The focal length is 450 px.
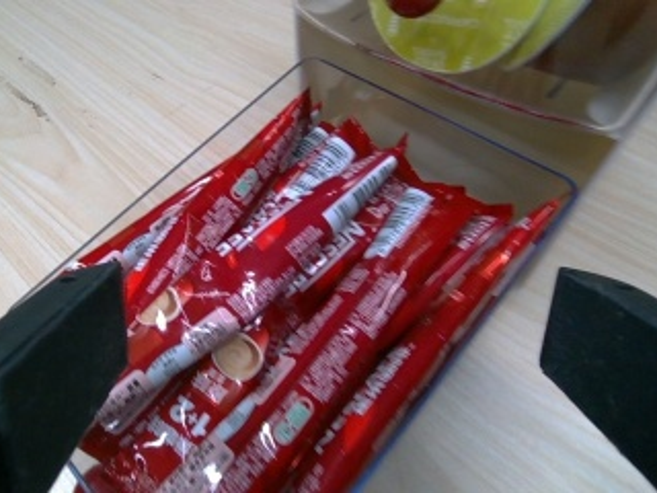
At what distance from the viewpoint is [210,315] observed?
131 mm

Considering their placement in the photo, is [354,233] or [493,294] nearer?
[493,294]

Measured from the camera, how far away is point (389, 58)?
163 millimetres

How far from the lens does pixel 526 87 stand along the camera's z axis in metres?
0.139

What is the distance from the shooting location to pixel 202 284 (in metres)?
0.136

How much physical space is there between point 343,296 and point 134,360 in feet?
0.211

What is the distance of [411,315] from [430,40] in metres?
0.087

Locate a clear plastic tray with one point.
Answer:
[194, 163]

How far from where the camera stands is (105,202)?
252 millimetres

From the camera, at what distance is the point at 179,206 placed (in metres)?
0.165

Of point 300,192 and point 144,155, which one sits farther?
point 144,155

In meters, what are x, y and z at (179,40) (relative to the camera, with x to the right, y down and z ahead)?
(-0.122, -0.169, 0.355)

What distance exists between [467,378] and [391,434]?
0.090 metres

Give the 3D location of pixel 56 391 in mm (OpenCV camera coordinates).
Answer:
(-39, 21, 61)

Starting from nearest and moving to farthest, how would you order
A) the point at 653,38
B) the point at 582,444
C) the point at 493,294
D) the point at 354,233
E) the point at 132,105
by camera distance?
1. the point at 653,38
2. the point at 493,294
3. the point at 354,233
4. the point at 582,444
5. the point at 132,105

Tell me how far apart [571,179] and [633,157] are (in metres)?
0.171

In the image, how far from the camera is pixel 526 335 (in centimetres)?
21.2

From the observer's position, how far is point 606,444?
0.608 ft
